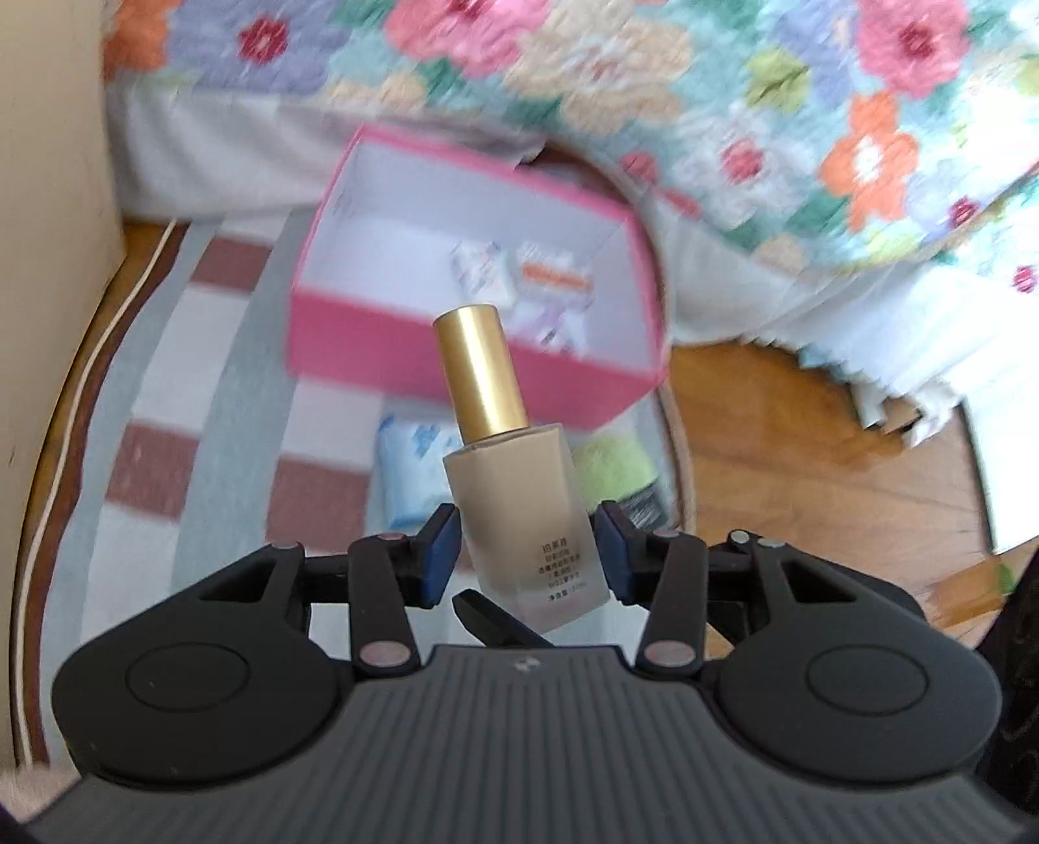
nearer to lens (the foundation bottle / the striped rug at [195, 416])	The foundation bottle.
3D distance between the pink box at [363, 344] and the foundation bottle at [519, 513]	22.4 cm.
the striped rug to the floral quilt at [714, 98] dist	49.4 cm.
